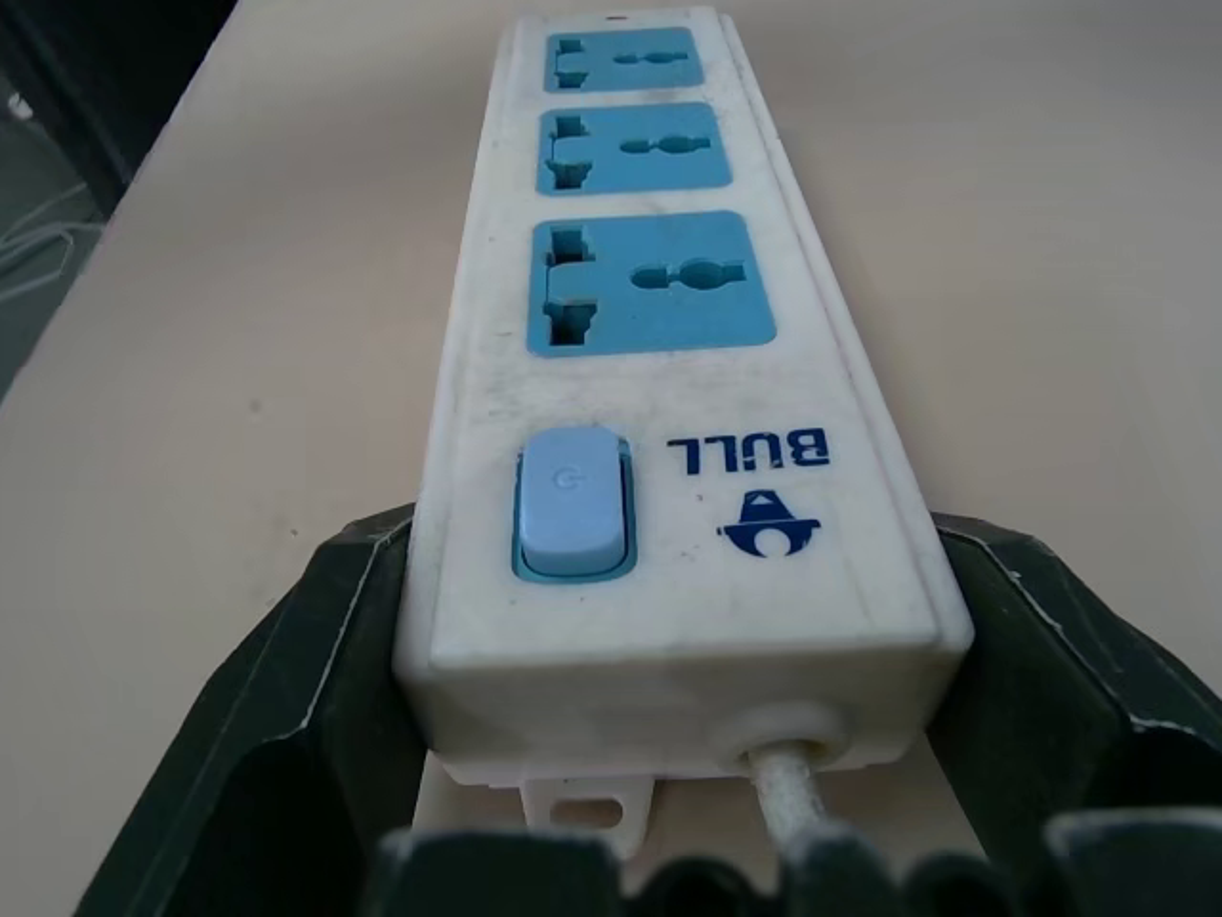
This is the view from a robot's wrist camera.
The left gripper takes the switch and the right gripper takes the power strip, both held across their width. Which gripper is closed further, right arm or left arm?
Answer: left arm
With only a small cloth at hand, which would be easier to cover completely, the switch or the power strip?
Answer: the switch
